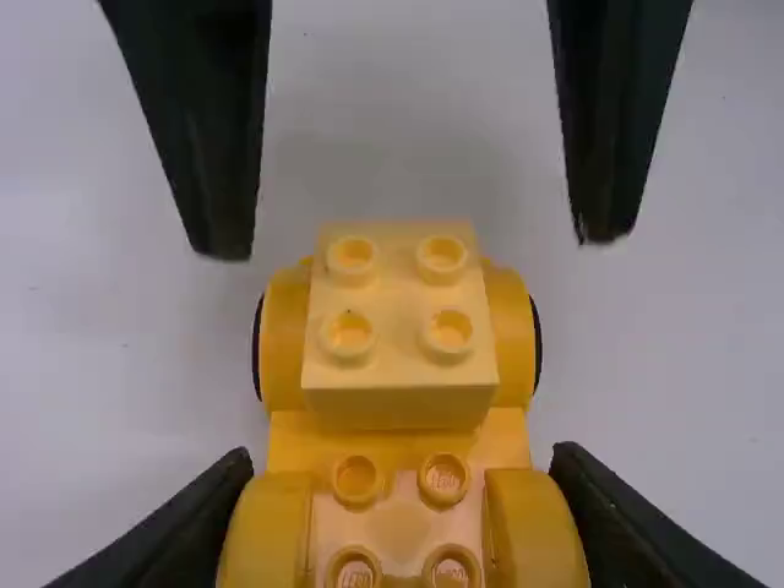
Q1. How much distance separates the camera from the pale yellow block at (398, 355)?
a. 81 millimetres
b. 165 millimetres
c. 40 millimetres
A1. a

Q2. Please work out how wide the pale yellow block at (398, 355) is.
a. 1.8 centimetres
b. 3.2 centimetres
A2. b

